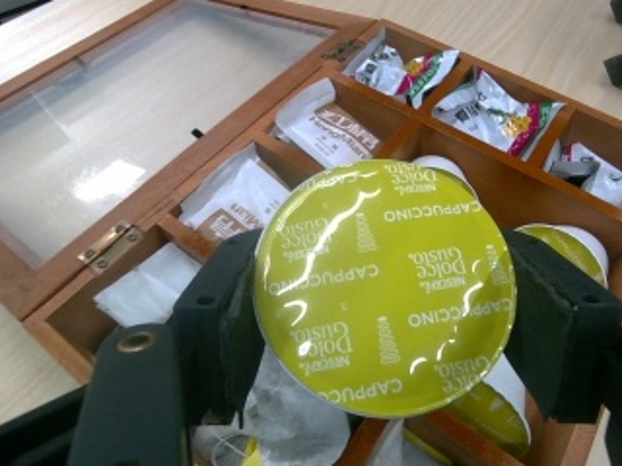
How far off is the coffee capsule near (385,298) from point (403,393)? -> 1.9 cm
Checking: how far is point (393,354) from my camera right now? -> 8.3 cm
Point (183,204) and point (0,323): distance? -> 11.8 cm
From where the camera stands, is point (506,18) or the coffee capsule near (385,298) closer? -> The coffee capsule near (385,298)
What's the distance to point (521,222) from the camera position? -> 22.2 cm
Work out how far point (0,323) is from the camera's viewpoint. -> 22.3 cm
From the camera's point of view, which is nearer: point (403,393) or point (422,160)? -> Point (403,393)
